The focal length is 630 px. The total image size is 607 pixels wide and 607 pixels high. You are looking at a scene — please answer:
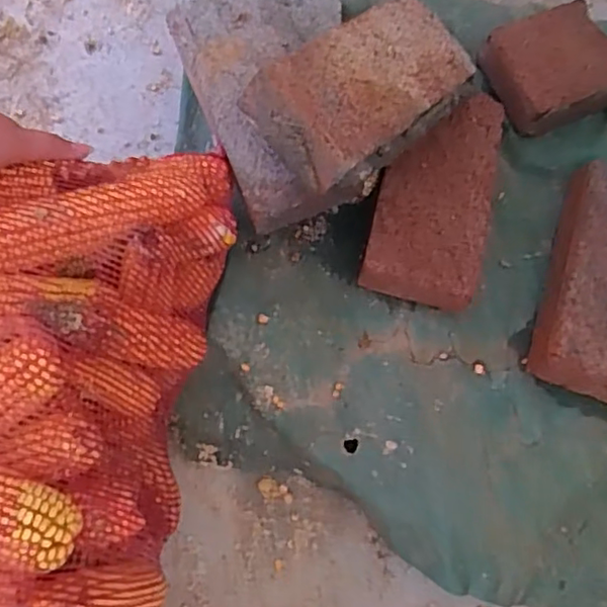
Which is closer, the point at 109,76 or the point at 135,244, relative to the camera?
the point at 135,244

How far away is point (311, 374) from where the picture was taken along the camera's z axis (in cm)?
63.9

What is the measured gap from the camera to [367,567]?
69.1 centimetres

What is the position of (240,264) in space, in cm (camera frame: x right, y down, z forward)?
(-6.6, -4.1, 65.3)

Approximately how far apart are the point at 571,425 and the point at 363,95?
0.379 m

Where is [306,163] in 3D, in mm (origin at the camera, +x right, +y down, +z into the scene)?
(2, -114, 509)

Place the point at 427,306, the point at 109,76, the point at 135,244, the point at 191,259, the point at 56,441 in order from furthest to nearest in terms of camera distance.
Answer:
the point at 109,76, the point at 427,306, the point at 191,259, the point at 135,244, the point at 56,441

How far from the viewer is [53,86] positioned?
782 mm

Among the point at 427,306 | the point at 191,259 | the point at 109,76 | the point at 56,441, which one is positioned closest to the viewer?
the point at 56,441

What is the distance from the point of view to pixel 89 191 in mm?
506

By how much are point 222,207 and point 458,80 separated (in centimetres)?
26.0

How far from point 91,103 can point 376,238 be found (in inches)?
16.71

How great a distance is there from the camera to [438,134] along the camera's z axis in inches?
25.53

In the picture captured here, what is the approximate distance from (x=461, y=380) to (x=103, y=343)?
35.4 centimetres

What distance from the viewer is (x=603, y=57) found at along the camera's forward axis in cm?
65.9

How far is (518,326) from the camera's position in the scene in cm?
65.6

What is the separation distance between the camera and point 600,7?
84.7cm

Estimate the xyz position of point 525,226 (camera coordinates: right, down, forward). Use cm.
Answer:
(24.2, -8.5, 68.5)

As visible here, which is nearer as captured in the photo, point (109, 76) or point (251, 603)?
point (251, 603)

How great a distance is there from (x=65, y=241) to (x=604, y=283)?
49.7cm

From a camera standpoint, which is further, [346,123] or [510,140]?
[510,140]

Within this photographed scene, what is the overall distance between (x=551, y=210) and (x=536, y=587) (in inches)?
15.34

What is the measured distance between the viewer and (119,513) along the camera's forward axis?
48.3 cm
